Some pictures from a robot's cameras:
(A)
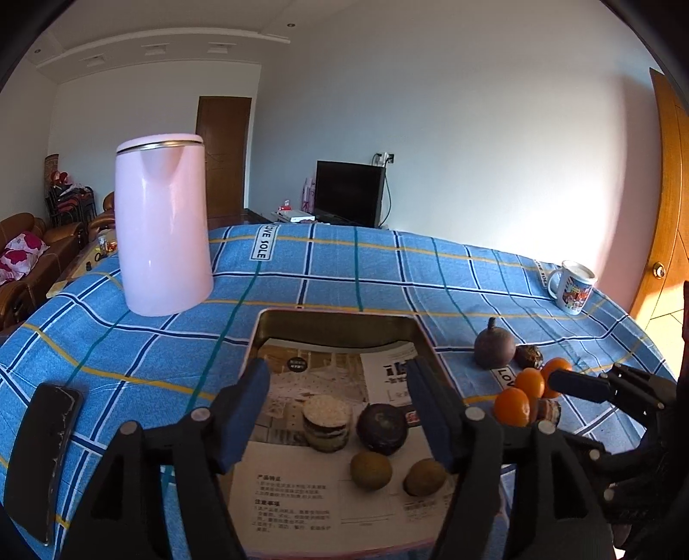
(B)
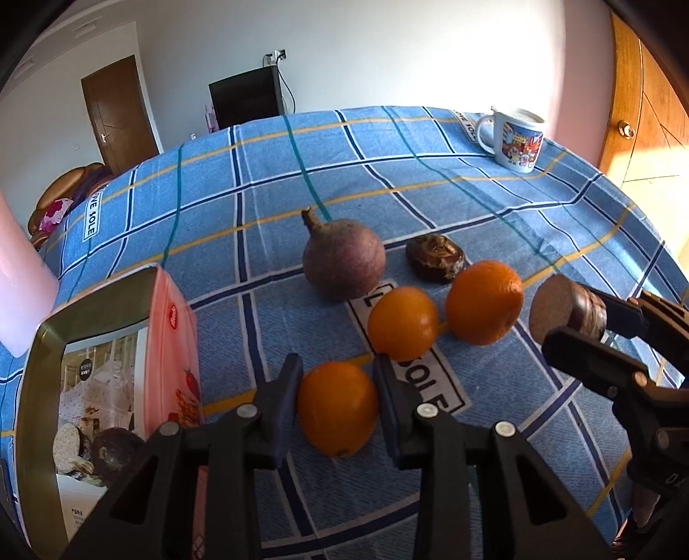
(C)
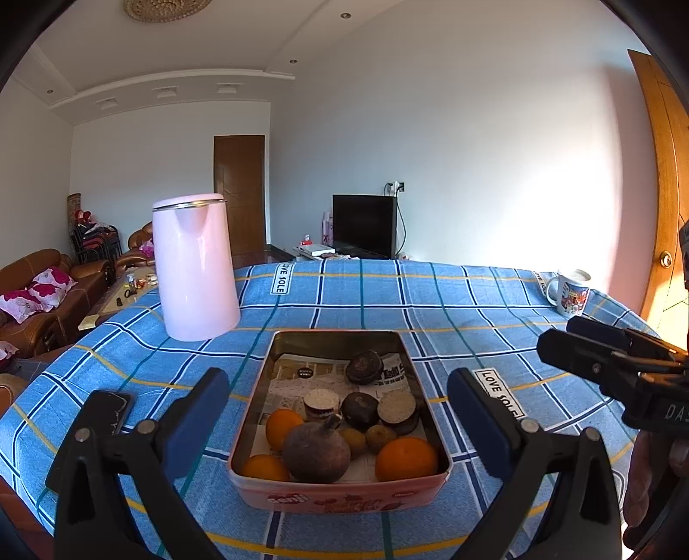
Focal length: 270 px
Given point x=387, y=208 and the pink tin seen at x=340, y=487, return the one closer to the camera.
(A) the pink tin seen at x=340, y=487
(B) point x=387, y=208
A
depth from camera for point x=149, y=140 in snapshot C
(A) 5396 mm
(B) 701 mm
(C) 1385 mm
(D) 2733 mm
D
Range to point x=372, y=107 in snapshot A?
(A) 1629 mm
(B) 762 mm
A
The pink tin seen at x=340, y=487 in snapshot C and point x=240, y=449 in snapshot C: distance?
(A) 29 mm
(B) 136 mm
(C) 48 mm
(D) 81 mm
D
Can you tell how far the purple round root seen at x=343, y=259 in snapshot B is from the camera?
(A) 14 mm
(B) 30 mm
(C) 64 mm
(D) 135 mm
D
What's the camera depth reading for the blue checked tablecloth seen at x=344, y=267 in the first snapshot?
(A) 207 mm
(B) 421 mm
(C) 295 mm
B
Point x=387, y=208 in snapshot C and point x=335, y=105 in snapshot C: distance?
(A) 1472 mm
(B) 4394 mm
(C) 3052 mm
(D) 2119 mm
A
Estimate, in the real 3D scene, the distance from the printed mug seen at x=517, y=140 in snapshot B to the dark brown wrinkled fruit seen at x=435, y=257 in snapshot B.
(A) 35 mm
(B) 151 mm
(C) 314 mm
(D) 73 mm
C
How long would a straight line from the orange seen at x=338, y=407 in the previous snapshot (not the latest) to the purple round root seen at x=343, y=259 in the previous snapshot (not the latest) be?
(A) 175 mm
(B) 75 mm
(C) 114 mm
B
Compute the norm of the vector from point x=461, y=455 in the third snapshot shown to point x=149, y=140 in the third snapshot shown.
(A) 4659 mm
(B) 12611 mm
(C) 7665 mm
A
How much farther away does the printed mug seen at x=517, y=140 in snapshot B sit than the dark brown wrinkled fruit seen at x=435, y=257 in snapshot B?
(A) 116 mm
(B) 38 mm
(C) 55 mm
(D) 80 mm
A
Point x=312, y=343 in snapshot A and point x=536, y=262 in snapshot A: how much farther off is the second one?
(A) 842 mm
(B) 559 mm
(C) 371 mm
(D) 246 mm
D
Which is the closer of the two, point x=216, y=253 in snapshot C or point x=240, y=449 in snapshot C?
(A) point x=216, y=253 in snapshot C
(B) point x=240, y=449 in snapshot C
B
